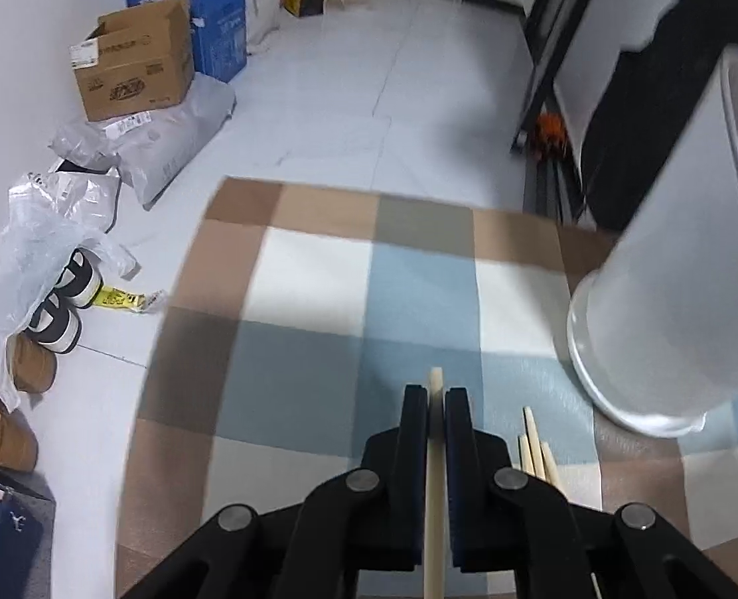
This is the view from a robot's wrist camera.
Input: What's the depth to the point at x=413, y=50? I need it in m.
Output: around 1.305 m
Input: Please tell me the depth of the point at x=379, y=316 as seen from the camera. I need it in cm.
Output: around 21.7 cm
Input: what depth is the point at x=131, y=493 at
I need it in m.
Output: around 0.153 m
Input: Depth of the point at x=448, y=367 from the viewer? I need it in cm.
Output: around 20.4 cm
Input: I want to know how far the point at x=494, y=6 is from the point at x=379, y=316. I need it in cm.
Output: around 235.7 cm
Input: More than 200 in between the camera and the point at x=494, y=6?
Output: no
